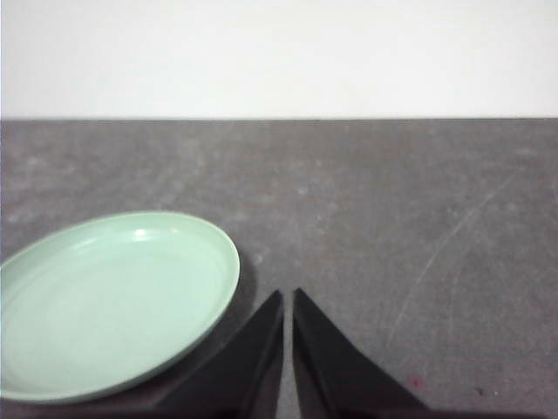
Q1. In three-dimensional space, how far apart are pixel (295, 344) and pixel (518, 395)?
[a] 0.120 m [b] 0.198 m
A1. [b] 0.198 m

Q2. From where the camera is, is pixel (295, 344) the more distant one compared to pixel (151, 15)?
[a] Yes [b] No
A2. [b] No

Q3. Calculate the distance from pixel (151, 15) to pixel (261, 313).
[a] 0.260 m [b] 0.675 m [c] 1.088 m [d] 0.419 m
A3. [b] 0.675 m

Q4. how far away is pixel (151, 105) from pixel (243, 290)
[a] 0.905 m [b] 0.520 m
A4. [b] 0.520 m

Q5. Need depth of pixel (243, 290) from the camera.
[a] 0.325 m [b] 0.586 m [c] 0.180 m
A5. [a] 0.325 m

